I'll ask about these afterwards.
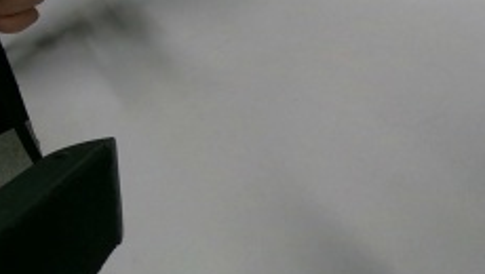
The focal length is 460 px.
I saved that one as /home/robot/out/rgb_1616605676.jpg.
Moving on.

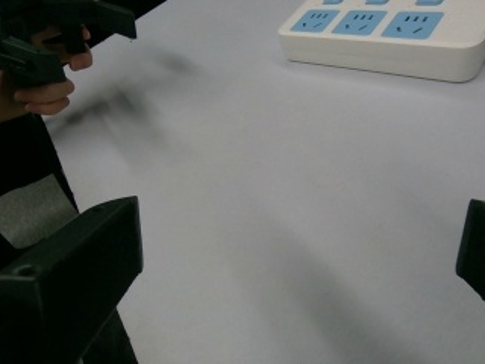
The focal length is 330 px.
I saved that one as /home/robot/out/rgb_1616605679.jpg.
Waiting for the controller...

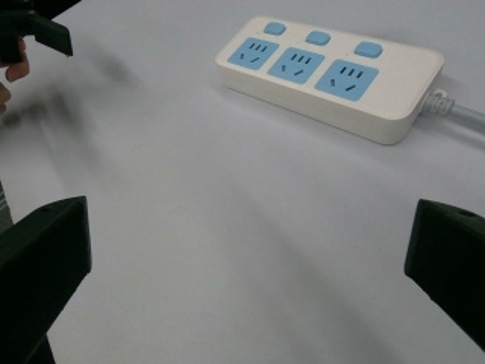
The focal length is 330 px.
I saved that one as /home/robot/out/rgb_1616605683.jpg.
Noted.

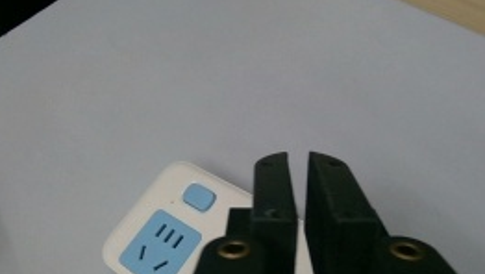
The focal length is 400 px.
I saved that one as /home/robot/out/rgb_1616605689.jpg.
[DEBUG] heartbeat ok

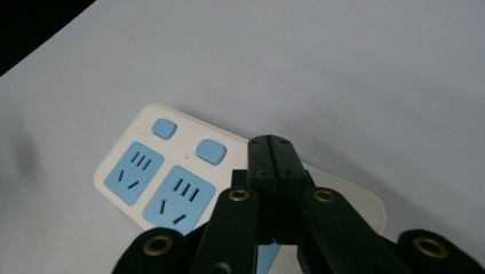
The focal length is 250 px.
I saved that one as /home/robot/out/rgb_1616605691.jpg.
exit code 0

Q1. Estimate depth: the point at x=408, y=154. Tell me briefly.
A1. Maybe 13.4 cm.

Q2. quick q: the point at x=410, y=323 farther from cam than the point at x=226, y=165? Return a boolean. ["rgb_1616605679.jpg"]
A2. false

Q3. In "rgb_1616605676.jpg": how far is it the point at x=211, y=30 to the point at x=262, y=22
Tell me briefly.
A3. Approximately 3.9 cm.

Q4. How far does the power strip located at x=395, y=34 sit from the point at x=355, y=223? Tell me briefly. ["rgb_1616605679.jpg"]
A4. 14.6 cm

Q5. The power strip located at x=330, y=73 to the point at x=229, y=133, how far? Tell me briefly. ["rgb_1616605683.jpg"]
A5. About 9.1 cm apart.

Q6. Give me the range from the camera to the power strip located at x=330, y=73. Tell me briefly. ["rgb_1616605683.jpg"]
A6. About 25.0 cm from the camera.

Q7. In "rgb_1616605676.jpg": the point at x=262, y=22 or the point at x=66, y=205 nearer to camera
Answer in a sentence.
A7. The point at x=66, y=205 is nearer.

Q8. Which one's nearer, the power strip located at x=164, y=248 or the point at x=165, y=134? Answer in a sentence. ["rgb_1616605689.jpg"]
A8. The closer one is the power strip located at x=164, y=248.

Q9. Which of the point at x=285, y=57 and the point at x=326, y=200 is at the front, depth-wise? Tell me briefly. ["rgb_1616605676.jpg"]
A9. The point at x=326, y=200, it seems.

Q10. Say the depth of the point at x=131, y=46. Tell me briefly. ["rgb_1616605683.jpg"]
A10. Close to 38.4 cm.

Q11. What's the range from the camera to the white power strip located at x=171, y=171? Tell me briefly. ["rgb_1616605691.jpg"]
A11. Estimated at 14.5 cm.

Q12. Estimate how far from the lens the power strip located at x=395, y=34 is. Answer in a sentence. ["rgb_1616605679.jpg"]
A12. It's 23.1 cm away.

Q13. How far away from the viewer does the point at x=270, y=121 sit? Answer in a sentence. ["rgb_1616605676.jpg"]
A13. That's 23.6 cm.

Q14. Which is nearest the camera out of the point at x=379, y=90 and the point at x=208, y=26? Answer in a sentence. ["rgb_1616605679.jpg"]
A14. The point at x=379, y=90 is closer to the camera.

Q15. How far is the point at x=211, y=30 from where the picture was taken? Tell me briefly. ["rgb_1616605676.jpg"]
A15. 31.4 cm, roughly.

